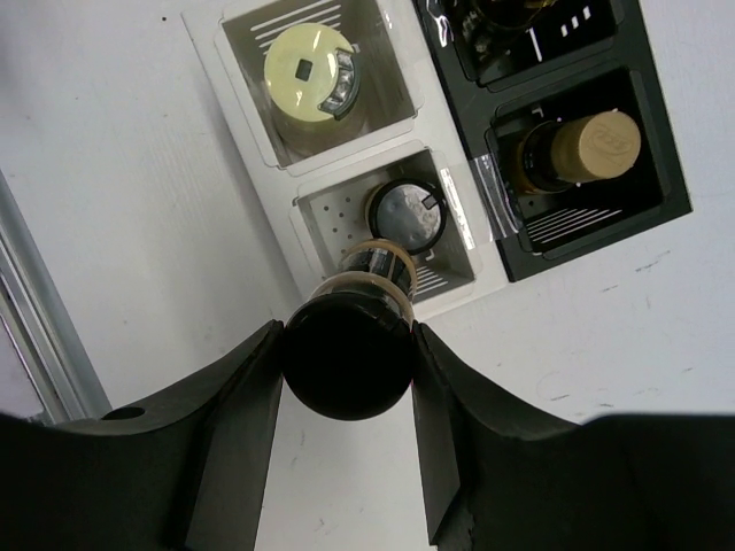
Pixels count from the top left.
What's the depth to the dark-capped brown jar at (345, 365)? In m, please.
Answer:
0.138 meters
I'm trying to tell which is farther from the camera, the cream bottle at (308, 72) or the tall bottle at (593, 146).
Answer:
the cream bottle
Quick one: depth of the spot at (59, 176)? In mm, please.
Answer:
345 millimeters
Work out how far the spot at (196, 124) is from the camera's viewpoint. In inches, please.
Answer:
13.5 inches
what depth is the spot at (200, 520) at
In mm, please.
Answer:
73 millimeters
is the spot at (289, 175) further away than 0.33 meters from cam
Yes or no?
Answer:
no
